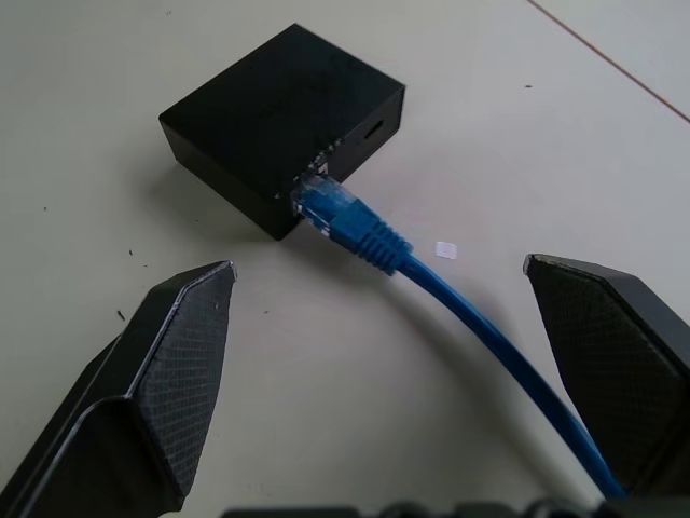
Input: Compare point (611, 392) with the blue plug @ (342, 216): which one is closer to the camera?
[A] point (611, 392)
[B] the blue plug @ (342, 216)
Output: [A]
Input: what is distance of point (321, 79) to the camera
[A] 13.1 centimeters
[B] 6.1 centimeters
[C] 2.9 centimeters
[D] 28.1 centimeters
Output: [A]
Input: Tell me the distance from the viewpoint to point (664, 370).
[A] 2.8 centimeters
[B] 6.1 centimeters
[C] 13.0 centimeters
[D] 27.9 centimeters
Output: [B]
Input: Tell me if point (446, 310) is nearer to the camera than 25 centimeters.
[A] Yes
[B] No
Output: [A]
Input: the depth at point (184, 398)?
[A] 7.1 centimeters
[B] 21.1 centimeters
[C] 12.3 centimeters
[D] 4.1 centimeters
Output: [A]
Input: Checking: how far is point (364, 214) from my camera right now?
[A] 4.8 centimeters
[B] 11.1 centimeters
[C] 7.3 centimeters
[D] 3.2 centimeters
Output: [B]
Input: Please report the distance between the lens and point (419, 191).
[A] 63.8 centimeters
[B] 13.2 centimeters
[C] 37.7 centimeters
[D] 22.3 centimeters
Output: [B]
